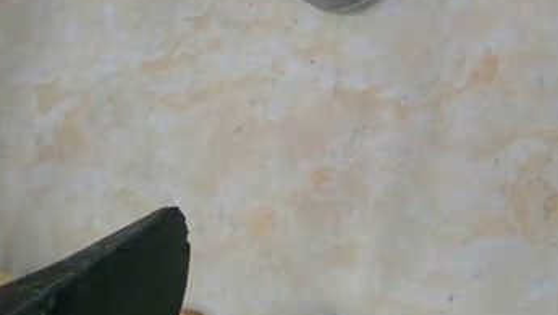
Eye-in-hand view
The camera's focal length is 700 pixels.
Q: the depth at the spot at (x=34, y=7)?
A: about 60.7 centimeters
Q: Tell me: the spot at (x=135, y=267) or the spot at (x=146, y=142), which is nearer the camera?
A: the spot at (x=135, y=267)
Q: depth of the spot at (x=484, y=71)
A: about 35.6 centimeters
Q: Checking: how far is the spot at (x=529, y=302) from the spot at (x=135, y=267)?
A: about 24.4 centimeters
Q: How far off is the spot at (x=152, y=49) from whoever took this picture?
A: about 51.2 centimeters
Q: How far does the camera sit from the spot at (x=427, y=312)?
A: about 34.8 centimeters
